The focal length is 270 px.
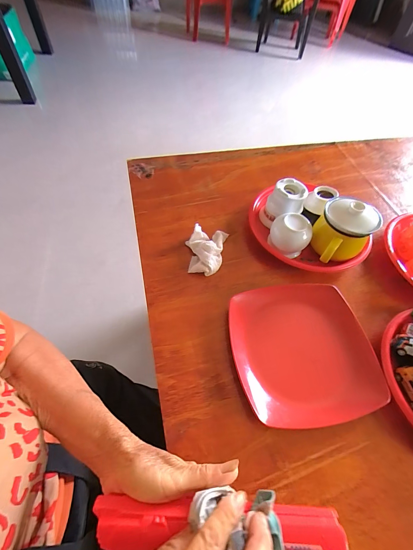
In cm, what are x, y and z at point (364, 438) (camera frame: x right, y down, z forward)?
(20.9, 21.7, 35.2)

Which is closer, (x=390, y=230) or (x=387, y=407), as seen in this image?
(x=387, y=407)

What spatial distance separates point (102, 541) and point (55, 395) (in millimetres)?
129

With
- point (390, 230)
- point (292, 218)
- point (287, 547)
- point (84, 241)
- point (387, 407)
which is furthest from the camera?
point (84, 241)

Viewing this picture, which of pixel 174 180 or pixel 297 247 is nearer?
pixel 297 247

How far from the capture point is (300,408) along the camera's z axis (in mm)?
357

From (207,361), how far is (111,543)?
0.709 feet

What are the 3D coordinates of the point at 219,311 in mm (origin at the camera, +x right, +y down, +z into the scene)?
(21, 61, 440)

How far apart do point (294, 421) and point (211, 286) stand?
9.35 inches

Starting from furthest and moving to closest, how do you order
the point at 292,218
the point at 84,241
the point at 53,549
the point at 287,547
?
the point at 84,241
the point at 292,218
the point at 53,549
the point at 287,547

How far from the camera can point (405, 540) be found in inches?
11.77

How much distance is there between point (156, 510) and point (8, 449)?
136mm

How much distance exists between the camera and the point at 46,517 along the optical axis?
273 mm

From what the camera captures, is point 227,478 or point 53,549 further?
point 53,549

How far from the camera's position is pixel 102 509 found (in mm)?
217

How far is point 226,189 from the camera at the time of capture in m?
0.624

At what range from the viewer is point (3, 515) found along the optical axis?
0.700 ft

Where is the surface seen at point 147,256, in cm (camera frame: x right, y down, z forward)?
(-11.1, -3.5, 49.7)

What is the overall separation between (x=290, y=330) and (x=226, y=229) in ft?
0.800

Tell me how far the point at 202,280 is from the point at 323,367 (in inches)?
9.30

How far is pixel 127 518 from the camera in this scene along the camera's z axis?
21.4cm

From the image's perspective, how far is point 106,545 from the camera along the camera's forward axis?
21.4cm

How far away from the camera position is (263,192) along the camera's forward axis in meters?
0.586
